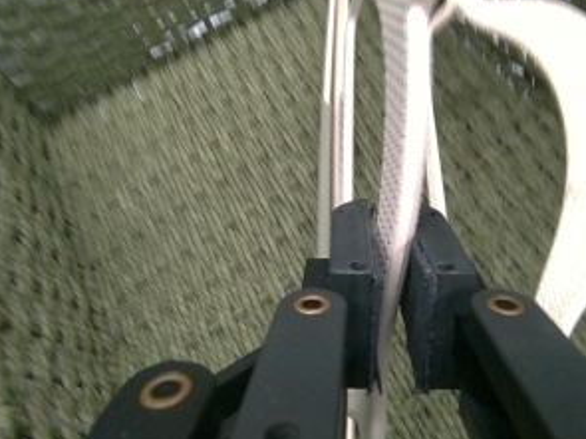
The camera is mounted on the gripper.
which farther the spot at pixel x=179, y=292 or the spot at pixel x=4, y=253 = The spot at pixel x=179, y=292
the basket at x=165, y=173 distance to camera = 25.4 cm
far object the spot at pixel x=308, y=350 vs the spot at pixel x=312, y=197 = The spot at pixel x=312, y=197
farther from viewpoint the spot at pixel x=493, y=432 vs the spot at pixel x=380, y=76 = The spot at pixel x=380, y=76
